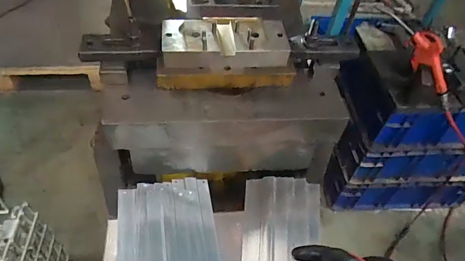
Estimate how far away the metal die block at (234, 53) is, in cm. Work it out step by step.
Edges: (157, 59), (290, 55)
Actual span: about 20.3 cm
Span in the image = sqrt((290 - 157)^2 + (59 - 55)^2) = 133 px
Focal length: about 370 px
Distance from the camera = focal length * actual span / span in the image = 370 * 20.3 / 133 = 56.5 cm
